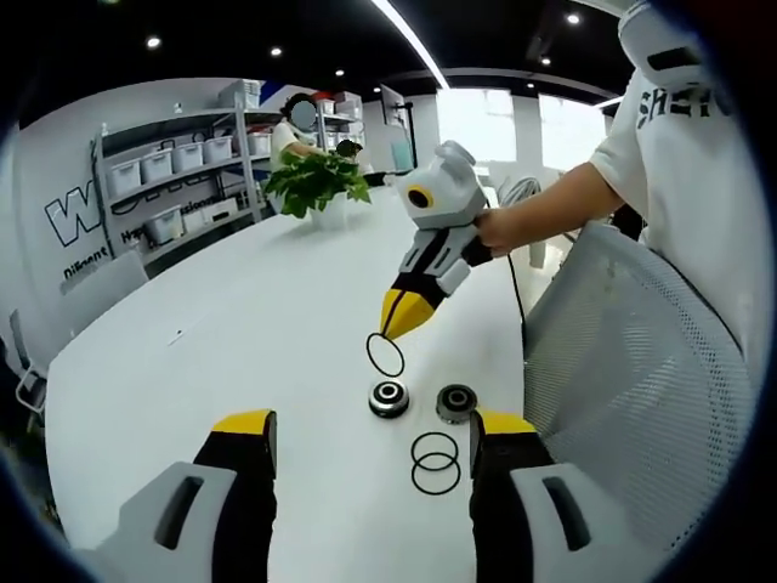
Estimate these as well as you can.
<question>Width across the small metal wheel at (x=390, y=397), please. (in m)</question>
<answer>Somewhere near 0.040 m.</answer>
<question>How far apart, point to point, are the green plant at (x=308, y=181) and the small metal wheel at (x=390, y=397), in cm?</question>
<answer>Just about 76.1 cm.</answer>
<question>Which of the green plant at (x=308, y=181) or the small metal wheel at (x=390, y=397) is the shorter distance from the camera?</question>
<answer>It looks like the small metal wheel is nearer.</answer>
